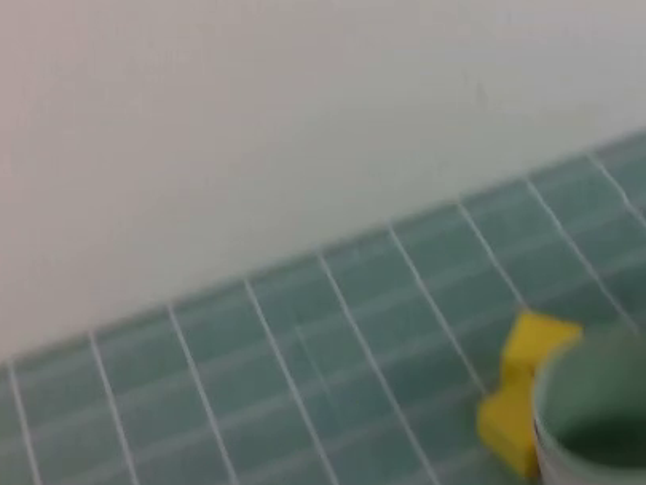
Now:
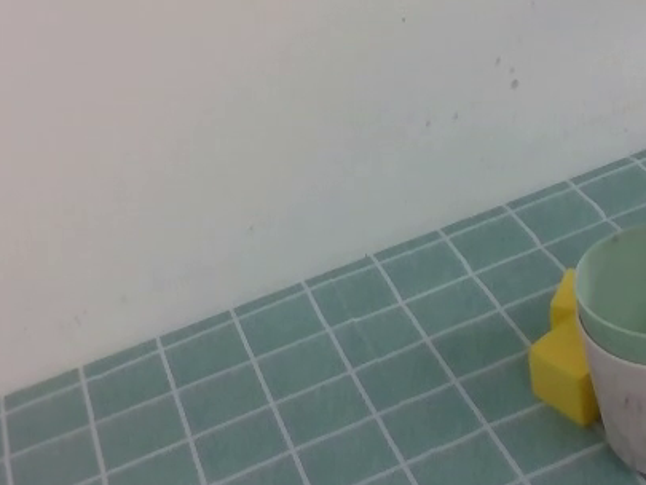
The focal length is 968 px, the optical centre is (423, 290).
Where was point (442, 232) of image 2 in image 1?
[394, 232]
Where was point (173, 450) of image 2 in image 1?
[112, 476]
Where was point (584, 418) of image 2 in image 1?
[527, 476]
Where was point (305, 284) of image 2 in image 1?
[247, 281]
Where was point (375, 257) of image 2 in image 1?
[323, 257]
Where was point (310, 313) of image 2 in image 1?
[253, 318]
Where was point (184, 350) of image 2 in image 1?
[120, 354]
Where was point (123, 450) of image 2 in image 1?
[62, 467]
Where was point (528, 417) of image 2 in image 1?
[472, 466]
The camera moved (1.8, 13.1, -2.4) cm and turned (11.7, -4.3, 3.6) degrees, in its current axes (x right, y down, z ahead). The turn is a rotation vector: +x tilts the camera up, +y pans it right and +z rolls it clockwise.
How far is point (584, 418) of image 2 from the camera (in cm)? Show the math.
In image 1: (527, 476)
Lens distortion: small
Without the rotation = (527, 476) rotated by (-11.7, 4.3, -3.6) degrees = (629, 686)
Disparity in y = 686 - 418 = 268 px
Pixels from centre = 686 - 290 = 396 px
Depth = (focal length * move down - pixels from centre * move ahead) / disparity = (968 * 13.1 - 396 * (-2.4)) / 268 = (12680.8 - (-950.4)) / 268 = 13631.2 / 268 = 50.9 cm
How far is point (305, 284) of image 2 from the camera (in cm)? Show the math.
In image 1: (247, 281)
Lens distortion: small
Without the rotation = (247, 281) rotated by (-11.7, 4.3, -3.6) degrees = (325, 489)
Disparity in y = 489 - 284 = 205 px
Pixels from centre = 489 - 290 = 199 px
Depth = (focal length * move down - pixels from centre * move ahead) / disparity = (968 * 13.1 - 199 * (-2.4)) / 205 = (12680.8 - (-477.6)) / 205 = 13158.4 / 205 = 64.2 cm
